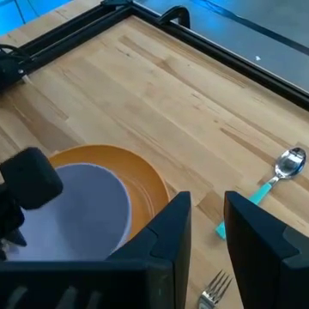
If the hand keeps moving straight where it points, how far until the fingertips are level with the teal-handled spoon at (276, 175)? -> It's 0.310m.
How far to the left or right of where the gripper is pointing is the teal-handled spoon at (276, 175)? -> It comes to 0.139m right.
